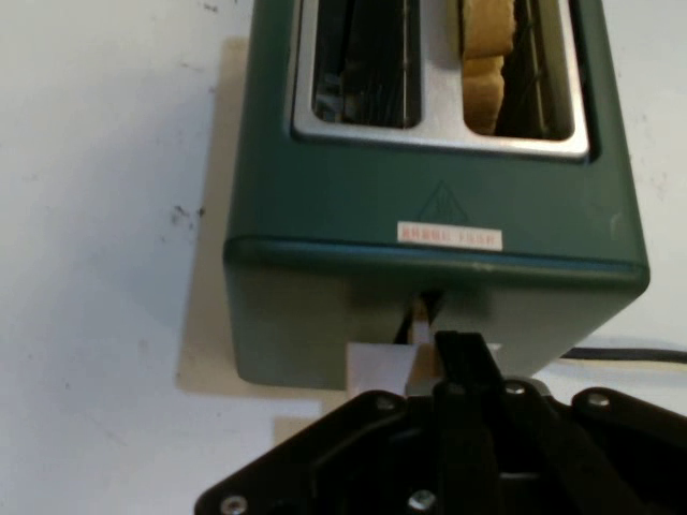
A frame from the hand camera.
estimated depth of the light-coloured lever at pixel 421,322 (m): 0.20
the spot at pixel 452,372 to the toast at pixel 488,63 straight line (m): 0.11
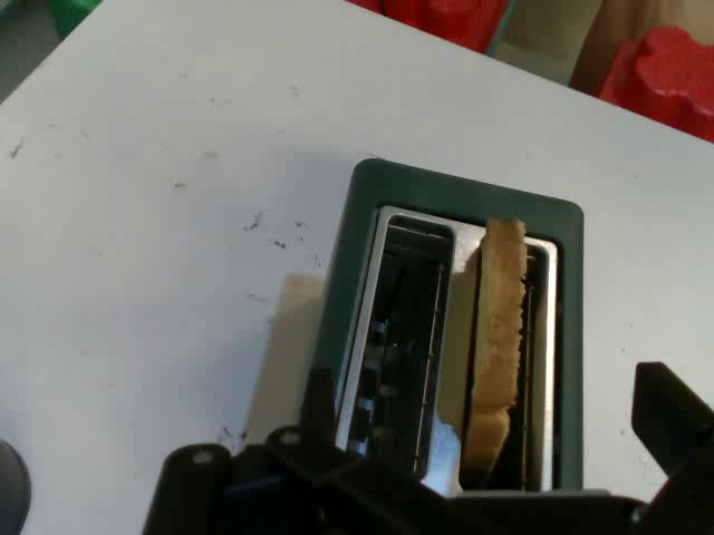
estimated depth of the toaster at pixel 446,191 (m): 0.35
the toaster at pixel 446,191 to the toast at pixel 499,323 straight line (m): 0.11
